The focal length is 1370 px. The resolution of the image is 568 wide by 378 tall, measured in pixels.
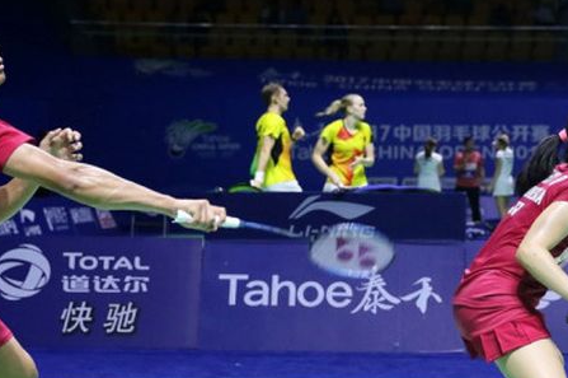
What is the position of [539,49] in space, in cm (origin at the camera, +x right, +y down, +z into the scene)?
(335, -183, 1787)

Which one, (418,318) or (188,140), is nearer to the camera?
(418,318)

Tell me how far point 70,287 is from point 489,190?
314 inches

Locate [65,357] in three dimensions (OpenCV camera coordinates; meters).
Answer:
(-1.52, 1.16, 9.57)

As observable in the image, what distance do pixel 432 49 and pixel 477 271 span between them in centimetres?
1367

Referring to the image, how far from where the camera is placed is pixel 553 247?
440 centimetres

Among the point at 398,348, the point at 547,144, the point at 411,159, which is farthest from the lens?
the point at 411,159

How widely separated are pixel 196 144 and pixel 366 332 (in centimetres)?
759

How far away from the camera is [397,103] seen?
55.3 ft

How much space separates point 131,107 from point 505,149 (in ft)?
15.0

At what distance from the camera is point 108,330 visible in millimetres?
9773

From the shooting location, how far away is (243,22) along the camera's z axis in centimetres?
1868

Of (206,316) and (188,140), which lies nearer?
(206,316)

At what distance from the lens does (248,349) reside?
9729 mm

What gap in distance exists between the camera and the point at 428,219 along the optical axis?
11.3 meters

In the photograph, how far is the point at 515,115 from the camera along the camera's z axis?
16.7m

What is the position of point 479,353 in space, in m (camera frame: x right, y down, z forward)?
(0.65, 0.54, 4.52)

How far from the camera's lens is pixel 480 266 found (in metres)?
4.59

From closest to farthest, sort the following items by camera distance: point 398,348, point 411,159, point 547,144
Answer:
point 547,144 → point 398,348 → point 411,159

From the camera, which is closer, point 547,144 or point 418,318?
point 547,144

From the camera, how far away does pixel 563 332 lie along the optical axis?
969 centimetres

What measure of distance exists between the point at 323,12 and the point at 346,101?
7.28 m

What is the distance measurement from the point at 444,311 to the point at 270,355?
1.26 m
